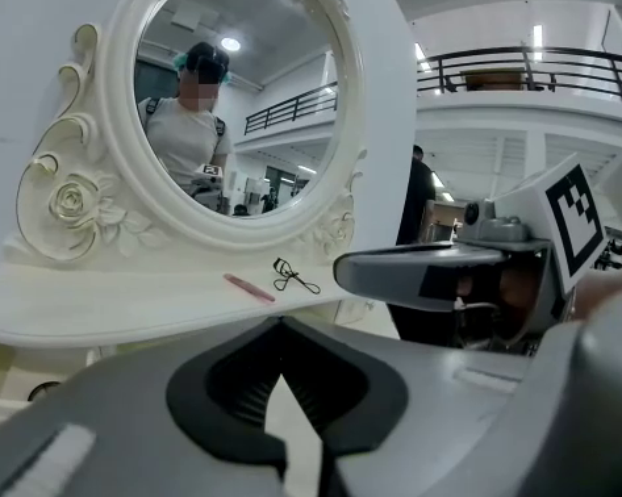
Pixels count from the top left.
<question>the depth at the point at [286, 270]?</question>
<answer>Roughly 14.6 in from the viewpoint.</answer>
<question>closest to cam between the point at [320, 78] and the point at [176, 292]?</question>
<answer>The point at [176, 292] is closer to the camera.</answer>
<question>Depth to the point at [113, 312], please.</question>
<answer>About 5.6 in.</answer>
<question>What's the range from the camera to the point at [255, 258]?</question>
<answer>Estimated at 13.8 in.</answer>
